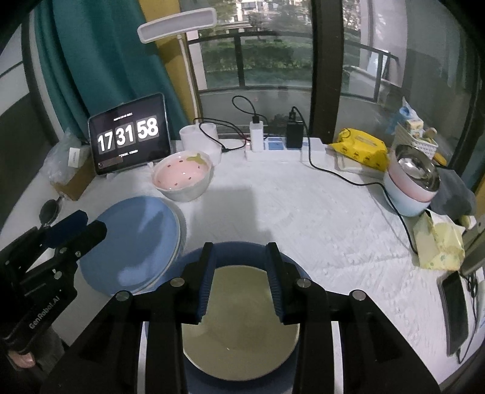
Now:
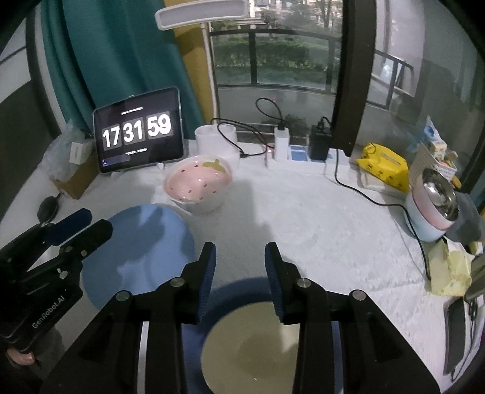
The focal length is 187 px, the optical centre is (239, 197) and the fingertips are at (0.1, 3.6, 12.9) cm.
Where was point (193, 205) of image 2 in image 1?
[179, 195]
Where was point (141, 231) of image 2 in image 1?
[135, 225]
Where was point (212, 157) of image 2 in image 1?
[194, 152]
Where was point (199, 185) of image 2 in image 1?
[184, 178]
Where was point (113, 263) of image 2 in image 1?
[110, 255]
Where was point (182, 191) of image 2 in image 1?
[169, 183]
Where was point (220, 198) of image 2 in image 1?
[203, 188]
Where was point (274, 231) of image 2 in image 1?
[252, 213]
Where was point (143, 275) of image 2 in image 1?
[137, 263]
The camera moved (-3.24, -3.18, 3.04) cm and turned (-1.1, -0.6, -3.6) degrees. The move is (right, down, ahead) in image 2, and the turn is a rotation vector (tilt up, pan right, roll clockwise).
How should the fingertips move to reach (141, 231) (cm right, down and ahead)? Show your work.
Match in image 1: (135, 225)
Lens distortion: too large to triangulate
Estimated depth: about 27.7 cm
Right of the camera: about -16.3 cm
Down from the camera: about 5.6 cm
From the fingertips = (right, down, depth) - fingertips = (-16.3, 5.6, 27.7) - (0.1, 3.6, 12.9) = (-16.4, 2.0, 14.8) cm
Is that point where the fingertips would close? no
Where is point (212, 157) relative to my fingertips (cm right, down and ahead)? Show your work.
Match in image 1: (194, 152)
Lens distortion: too large to triangulate
Estimated depth: about 34.1 cm
Right of the camera: about -5.0 cm
Down from the camera: about -7.5 cm
From the fingertips = (right, down, depth) - fingertips = (-5.0, -7.5, 34.1) - (0.1, 3.6, 12.9) = (-5.1, -11.1, 21.2) cm
Is that point where the fingertips would close? no
